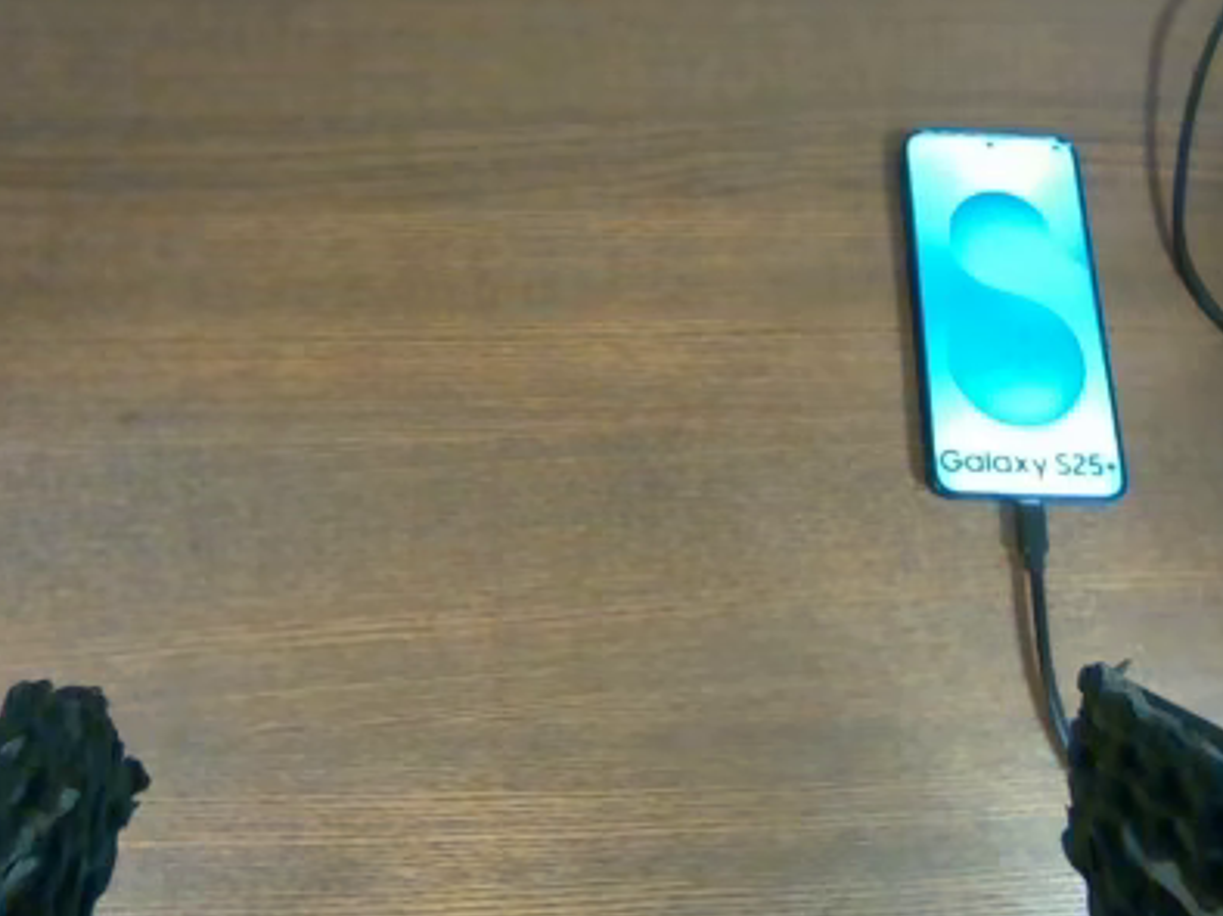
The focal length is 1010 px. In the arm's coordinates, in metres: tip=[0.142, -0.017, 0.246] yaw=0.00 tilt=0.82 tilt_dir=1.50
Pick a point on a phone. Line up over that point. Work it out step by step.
Phone: pixel (1019, 408)
Going straight down, the gripper lands at: (536, 754)
Error right in the image ≈ 0.180 m
Error up in the image ≈ 0.125 m
Image right, in the arm's axes = (cos(yaw), sin(yaw)) = (cos(0.00), sin(0.00)) = (1.000, 0.000)
Image up, in the arm's axes = (-sin(yaw), cos(yaw)) = (0.000, 1.000)
Move = error right × image right + error up × image up = 0.180 × (1.000, 0.000) + 0.125 × (0.000, 1.000) = (0.180, 0.125) m
Target = tip + move = (0.142, -0.017) + (0.180, 0.125) = (0.322, 0.108) m
Length of the move = √(0.180² + 0.125²) = 0.219 m
Lined up to begin with (within 0.02 m)? 0.219 ≥ 0.02, so no
